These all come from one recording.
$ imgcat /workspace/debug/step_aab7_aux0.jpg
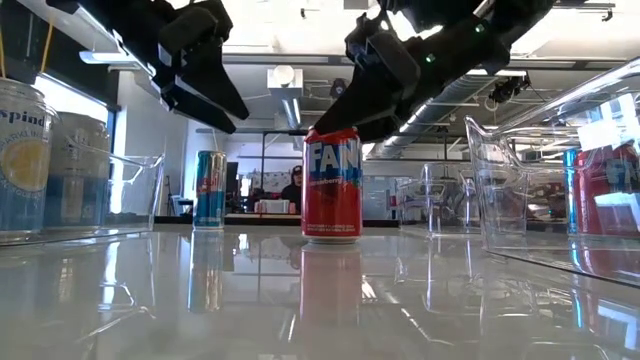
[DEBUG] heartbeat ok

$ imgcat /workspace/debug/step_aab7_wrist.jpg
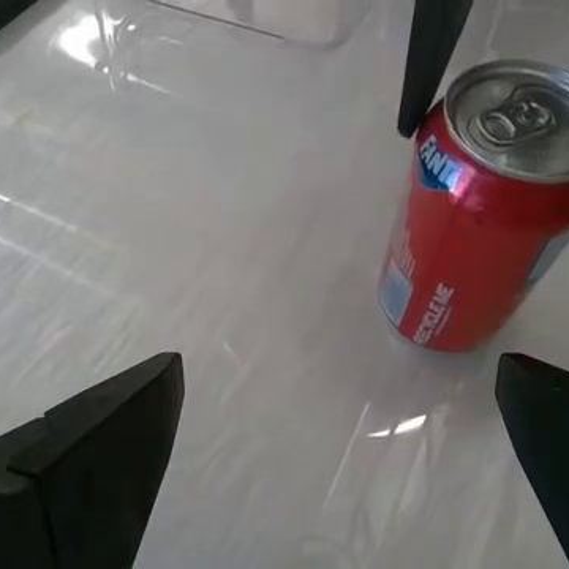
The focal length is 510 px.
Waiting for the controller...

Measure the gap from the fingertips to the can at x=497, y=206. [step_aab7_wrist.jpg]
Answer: I'd put it at 3.3 in.
